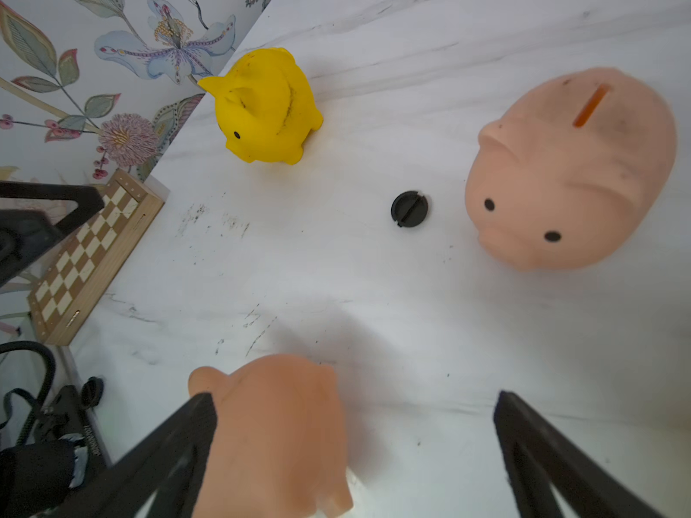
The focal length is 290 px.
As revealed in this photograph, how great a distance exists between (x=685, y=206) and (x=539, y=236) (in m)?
0.137

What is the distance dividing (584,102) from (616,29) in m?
0.196

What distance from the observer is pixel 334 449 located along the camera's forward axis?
19.2 cm

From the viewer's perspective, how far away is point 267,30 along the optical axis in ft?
1.614

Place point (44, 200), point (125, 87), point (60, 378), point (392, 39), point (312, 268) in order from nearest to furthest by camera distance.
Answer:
point (44, 200)
point (312, 268)
point (392, 39)
point (60, 378)
point (125, 87)

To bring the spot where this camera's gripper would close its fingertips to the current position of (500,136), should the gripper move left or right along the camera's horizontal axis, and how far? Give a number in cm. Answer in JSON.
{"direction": "right", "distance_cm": 8.1}

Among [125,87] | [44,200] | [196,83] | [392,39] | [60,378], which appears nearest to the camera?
[44,200]

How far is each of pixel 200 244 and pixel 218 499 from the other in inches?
11.50

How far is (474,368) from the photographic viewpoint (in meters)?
0.220

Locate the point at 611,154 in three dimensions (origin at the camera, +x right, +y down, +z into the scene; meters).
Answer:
(0.129, -0.047, 0.135)

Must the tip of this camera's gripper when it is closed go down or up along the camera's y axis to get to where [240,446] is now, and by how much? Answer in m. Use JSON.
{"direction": "down", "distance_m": 0.052}

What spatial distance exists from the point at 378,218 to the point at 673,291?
0.220m

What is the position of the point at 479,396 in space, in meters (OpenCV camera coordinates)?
(0.099, 0.094, 0.213)

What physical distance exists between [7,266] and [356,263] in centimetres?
22.3

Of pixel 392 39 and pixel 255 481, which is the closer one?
pixel 255 481

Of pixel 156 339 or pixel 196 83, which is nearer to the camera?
pixel 156 339

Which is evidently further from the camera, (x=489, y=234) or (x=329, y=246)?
(x=329, y=246)

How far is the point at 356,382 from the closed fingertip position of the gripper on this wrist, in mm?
163

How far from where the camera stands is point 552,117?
6.10 inches

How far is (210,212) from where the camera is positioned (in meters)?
0.400

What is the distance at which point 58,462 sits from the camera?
32.5 cm

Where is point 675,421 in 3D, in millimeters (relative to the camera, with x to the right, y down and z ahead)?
(196, 90, 170)

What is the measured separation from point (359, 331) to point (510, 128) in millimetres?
186

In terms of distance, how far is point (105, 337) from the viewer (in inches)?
16.10

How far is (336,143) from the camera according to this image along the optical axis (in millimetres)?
346

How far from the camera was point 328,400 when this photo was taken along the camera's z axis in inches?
8.01

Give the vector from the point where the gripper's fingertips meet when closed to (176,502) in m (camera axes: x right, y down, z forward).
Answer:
(-0.049, 0.015, -0.013)
